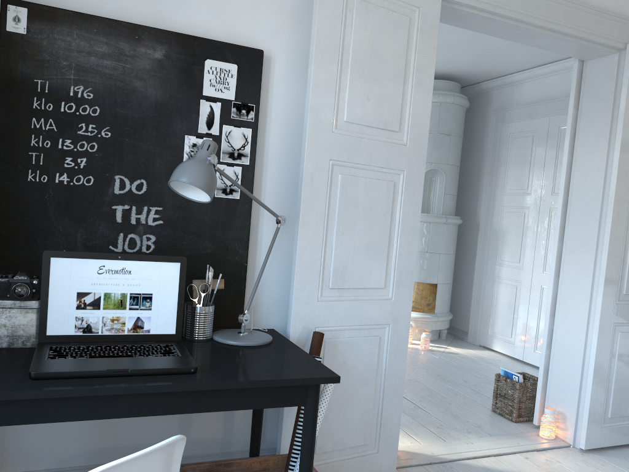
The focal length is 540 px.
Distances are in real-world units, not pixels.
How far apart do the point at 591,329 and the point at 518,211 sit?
2.35 m

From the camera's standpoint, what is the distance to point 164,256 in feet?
6.04

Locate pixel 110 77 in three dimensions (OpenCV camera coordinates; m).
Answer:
(-0.76, -0.63, 2.03)

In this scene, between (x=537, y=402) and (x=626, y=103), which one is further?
(x=537, y=402)

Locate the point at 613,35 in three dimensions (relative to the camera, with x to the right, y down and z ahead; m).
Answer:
(1.66, -1.17, 3.03)

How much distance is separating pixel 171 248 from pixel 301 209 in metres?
0.55

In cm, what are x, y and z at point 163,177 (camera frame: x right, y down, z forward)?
(-59, -27, 213)

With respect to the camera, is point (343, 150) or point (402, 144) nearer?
point (343, 150)

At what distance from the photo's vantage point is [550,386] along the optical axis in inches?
136

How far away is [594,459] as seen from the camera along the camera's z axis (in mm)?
3097

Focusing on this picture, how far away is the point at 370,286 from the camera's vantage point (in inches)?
97.5

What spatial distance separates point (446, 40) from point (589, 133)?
1.84 metres

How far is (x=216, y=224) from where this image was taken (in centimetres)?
223

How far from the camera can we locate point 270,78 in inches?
91.5

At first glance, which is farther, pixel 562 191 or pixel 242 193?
pixel 562 191

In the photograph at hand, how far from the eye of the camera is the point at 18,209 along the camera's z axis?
6.39ft

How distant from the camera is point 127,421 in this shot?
7.29 ft

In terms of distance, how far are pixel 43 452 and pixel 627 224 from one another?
3173 mm

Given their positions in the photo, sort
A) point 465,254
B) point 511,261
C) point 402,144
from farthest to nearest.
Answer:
1. point 465,254
2. point 511,261
3. point 402,144

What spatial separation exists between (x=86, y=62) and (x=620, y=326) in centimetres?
311

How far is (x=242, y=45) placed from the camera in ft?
7.44

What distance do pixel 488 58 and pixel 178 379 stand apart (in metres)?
4.54

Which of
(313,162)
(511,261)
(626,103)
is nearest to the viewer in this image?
(313,162)
